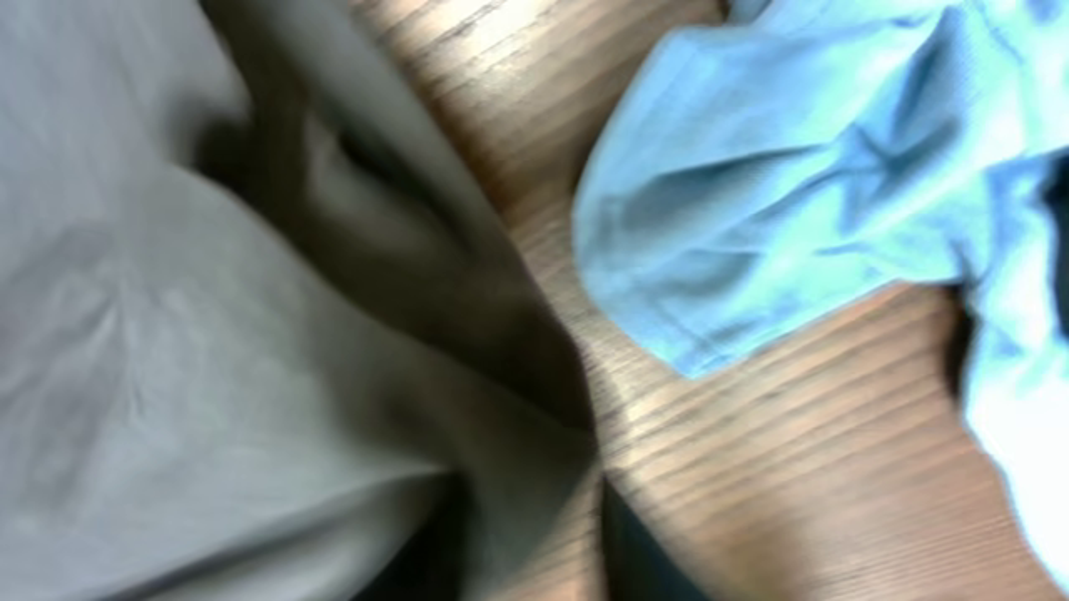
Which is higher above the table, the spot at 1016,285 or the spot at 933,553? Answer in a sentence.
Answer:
The spot at 1016,285 is higher.
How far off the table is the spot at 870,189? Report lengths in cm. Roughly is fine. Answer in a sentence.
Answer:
It's 2 centimeters up.
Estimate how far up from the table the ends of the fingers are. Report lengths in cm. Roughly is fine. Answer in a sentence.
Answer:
The tips are 10 centimeters up.
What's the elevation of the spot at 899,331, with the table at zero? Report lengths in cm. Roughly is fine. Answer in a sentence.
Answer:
Its height is 0 centimeters.
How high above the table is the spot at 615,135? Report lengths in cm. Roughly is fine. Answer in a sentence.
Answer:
It's 2 centimeters up.
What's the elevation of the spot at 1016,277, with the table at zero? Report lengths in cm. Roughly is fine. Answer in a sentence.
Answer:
It's 3 centimeters up.
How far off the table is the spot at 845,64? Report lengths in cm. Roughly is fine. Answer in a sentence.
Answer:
It's 3 centimeters up.
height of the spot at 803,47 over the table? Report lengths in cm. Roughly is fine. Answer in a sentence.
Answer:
It's 3 centimeters up.
